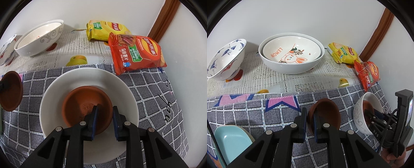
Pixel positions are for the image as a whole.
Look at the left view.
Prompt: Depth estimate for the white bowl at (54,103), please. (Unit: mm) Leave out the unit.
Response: 88

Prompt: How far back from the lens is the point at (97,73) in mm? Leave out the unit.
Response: 111

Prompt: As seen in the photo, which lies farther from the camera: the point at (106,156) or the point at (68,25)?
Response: point at (68,25)

